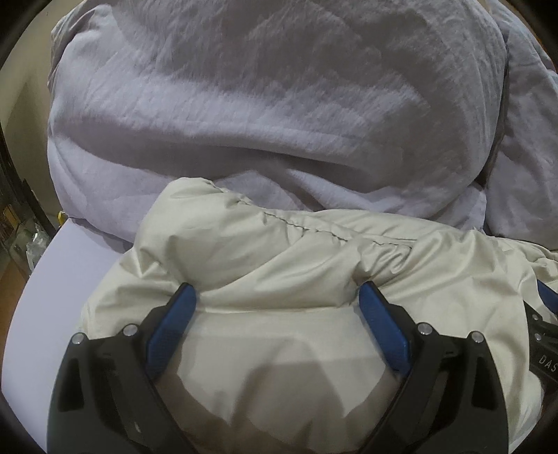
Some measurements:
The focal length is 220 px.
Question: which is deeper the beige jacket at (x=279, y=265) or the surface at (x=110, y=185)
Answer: It would be the surface at (x=110, y=185).

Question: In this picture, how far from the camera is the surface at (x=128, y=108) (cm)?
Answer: 11.5cm.

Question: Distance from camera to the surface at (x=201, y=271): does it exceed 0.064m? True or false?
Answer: true

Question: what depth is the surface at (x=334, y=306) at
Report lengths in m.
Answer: 0.106m or so.

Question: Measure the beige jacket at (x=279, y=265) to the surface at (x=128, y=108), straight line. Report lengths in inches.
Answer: The distance is about 6.3in.

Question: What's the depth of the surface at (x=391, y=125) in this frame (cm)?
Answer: Maybe 11.1cm.

